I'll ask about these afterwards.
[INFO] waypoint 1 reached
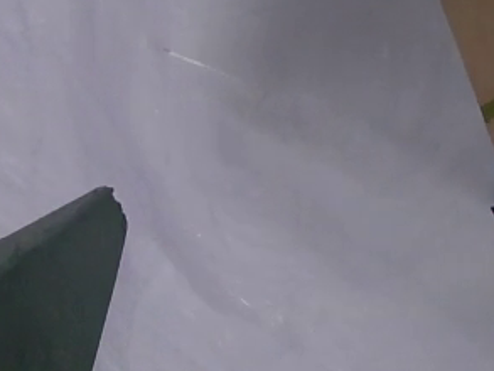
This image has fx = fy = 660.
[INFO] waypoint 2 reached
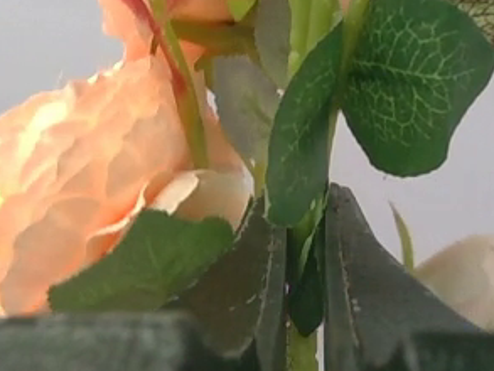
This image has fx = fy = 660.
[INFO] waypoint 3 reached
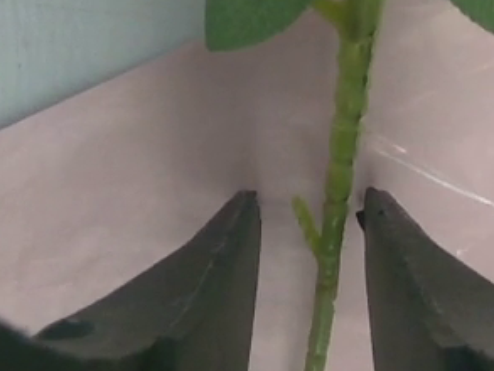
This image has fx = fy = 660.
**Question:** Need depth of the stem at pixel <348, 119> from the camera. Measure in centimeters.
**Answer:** 14.1

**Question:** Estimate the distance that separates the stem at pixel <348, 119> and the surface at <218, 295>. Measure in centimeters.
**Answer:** 6.5

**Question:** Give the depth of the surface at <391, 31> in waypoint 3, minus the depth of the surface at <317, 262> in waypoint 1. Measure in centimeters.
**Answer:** -8.1

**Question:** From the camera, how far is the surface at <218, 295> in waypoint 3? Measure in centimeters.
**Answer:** 8.9

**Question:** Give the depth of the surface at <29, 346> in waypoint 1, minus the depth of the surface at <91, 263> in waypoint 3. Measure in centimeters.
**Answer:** -5.3

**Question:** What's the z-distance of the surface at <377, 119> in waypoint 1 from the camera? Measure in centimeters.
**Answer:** 17.2

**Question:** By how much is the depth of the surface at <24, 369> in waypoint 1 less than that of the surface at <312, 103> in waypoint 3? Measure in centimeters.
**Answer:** 3.6

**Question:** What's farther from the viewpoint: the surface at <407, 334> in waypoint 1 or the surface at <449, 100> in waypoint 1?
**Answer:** surface at <407, 334> in waypoint 1

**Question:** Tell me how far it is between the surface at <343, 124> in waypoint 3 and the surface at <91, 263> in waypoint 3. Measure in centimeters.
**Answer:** 6.8

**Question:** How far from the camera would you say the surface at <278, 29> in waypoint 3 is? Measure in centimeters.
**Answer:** 11.7

